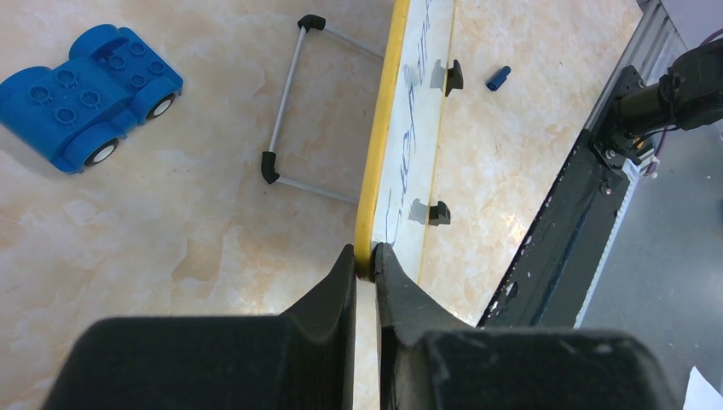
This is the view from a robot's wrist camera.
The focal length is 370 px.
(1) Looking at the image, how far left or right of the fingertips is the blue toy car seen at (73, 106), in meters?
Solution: 0.17 m to the left
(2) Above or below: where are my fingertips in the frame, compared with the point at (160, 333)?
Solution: above
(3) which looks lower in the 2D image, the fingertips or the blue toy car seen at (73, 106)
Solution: the fingertips
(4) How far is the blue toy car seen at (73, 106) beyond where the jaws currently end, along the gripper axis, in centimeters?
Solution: ~10 cm
